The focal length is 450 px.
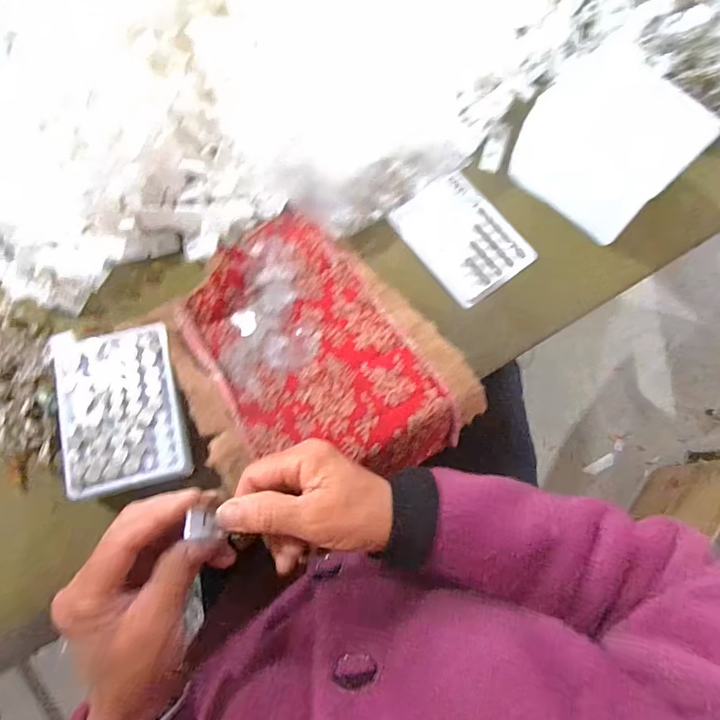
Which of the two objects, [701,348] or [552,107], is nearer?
[552,107]

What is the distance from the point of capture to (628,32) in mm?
451

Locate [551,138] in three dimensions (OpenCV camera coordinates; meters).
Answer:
(0.191, -0.221, 0.445)

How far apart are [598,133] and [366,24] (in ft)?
0.906

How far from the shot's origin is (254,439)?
387 mm

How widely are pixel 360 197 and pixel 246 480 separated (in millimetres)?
295

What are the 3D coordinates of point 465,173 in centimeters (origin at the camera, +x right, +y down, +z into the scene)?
(11.3, -20.0, 48.0)

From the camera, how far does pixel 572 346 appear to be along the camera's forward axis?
45.80 inches

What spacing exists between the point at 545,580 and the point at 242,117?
1.542 ft

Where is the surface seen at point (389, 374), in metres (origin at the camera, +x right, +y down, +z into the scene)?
(0.028, 0.014, 0.418)

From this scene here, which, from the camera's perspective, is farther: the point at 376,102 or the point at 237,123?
the point at 376,102

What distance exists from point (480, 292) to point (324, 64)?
29.1 cm

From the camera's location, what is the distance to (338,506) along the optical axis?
0.918 feet

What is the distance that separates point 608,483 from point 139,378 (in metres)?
1.130

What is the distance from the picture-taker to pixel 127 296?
1.483 feet

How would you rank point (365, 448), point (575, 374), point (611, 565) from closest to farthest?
point (611, 565) < point (365, 448) < point (575, 374)

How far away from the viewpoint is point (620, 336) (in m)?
1.186

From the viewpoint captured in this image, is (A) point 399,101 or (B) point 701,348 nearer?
(A) point 399,101

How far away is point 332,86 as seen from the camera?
0.469m

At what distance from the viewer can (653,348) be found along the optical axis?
121.5 cm

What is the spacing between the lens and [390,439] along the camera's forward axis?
408mm

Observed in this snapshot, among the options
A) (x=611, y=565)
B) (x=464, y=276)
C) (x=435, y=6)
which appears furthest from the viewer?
(x=435, y=6)

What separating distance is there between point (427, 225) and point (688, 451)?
3.599ft
